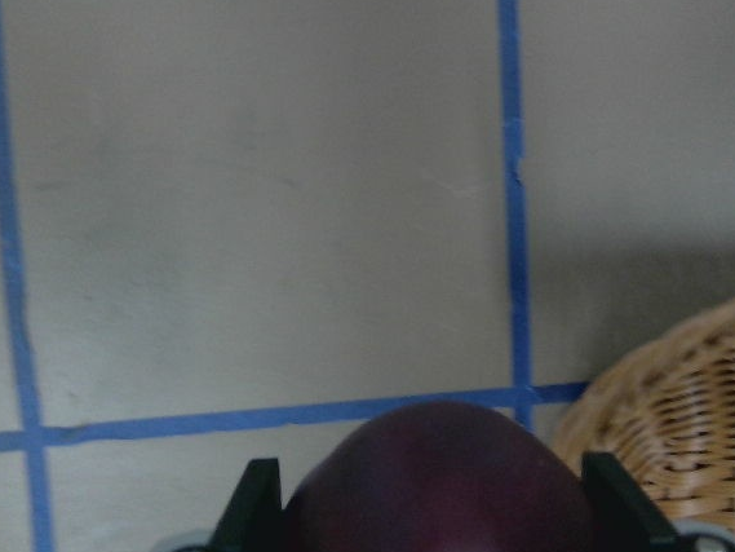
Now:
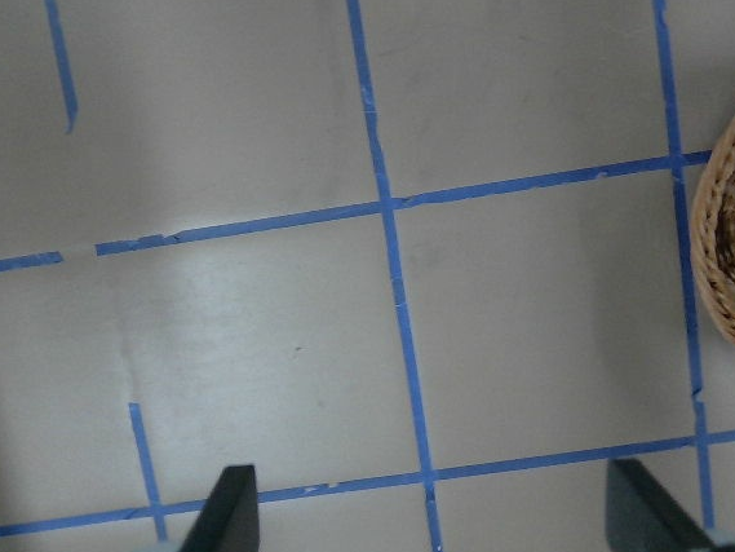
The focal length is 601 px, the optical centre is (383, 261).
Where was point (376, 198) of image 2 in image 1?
[17, 426]
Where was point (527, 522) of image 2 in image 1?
out of view
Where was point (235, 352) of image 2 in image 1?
out of view
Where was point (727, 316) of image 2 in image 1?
out of view
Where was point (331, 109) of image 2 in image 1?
out of view
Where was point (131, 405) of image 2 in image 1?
out of view
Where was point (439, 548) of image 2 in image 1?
out of view
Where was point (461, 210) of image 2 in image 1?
[166, 454]
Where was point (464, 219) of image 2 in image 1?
[169, 469]
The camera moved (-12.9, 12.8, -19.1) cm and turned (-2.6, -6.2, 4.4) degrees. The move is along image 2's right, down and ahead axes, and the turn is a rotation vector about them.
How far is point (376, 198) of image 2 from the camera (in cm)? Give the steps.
Match in image 1: (17, 426)
Lens distortion: small
With the camera's turn undone = (17, 426) rotated by (2.6, 6.2, -4.4) degrees = (116, 412)
Disparity in x = 116 − 376 = -260 px
Pixels from centre = 116 − 383 = -267 px
Depth = (focal length × move right − pixels from centre × move ahead) ÷ disparity = (601 × (-12.9) − (-267) × (-19.1)) ÷ (-260) = (-7752.9 − 5099.7) ÷ (-260) = -12852.6 ÷ (-260) = 49.4 cm
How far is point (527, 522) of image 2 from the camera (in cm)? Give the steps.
Match in image 1: out of view, so can't triangulate
Depth ≈ 52.7 cm
